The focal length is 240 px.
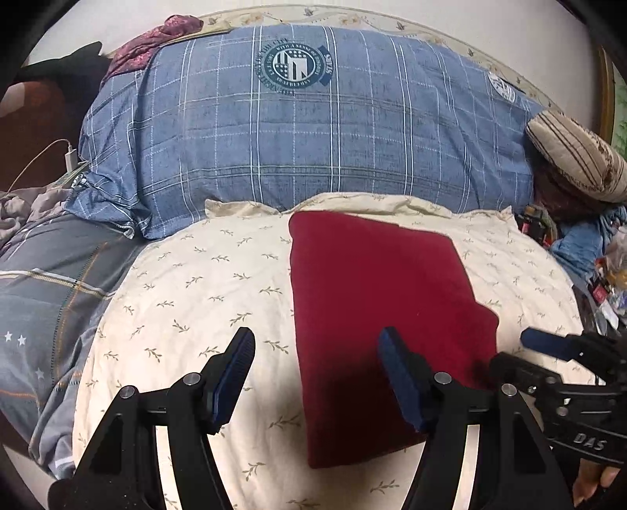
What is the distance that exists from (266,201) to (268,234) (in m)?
0.099

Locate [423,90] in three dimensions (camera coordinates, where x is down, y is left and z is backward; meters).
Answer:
(-0.382, -0.233, -0.381)

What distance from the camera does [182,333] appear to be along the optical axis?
0.741 feet

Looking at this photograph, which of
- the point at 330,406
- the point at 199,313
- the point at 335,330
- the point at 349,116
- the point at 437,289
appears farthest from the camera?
the point at 349,116

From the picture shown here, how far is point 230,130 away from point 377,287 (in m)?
0.394

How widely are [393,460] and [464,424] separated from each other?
15.0 cm

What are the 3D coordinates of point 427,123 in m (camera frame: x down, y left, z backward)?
(-0.307, -0.238, -0.409)

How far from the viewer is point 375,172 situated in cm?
44.3

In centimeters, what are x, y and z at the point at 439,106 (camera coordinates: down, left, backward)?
(-35.4, -27.2, -39.2)

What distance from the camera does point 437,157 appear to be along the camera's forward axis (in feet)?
1.432

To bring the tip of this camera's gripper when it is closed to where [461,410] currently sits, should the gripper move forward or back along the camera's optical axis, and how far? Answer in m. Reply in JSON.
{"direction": "back", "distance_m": 0.075}

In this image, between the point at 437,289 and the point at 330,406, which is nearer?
the point at 330,406

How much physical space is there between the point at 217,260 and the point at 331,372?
238mm

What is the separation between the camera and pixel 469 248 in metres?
0.366

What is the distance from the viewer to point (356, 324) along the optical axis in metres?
0.183

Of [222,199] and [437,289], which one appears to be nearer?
[437,289]

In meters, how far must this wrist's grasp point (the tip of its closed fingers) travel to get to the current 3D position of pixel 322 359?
0.048

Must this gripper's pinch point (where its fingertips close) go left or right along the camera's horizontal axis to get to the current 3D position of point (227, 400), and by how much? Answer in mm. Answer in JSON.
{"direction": "left", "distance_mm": 31}

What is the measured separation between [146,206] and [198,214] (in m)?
0.122

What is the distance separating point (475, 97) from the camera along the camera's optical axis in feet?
1.277

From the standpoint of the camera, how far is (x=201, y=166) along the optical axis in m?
0.393

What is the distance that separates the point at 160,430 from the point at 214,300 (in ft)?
0.533

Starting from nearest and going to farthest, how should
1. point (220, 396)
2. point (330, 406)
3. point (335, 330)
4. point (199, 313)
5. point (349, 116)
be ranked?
point (220, 396), point (330, 406), point (335, 330), point (199, 313), point (349, 116)

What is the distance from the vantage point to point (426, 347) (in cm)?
16.4

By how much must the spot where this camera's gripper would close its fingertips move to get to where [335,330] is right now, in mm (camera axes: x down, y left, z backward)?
(14, -15, -49)

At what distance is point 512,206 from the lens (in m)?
0.497

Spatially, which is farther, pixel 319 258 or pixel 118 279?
pixel 118 279
